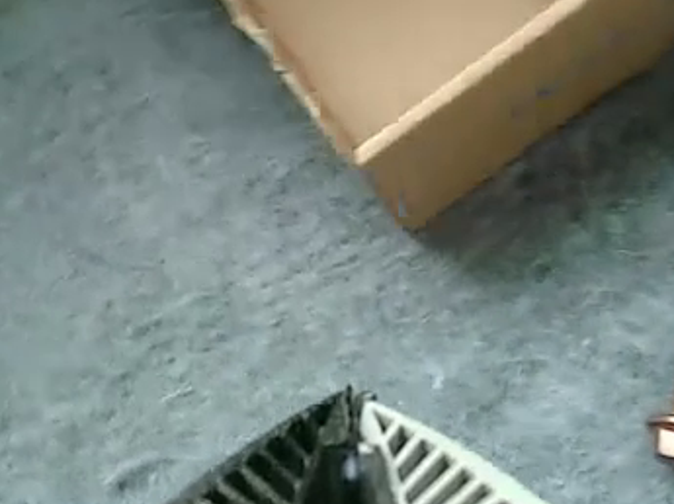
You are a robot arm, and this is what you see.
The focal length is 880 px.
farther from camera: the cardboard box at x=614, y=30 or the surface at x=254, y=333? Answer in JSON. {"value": "surface at x=254, y=333"}
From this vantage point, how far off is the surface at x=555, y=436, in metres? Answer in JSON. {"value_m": 0.216}
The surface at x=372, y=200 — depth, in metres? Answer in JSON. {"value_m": 0.253}
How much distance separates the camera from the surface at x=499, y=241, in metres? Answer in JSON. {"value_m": 0.236}
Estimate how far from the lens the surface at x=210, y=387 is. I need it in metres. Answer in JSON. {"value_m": 0.252}
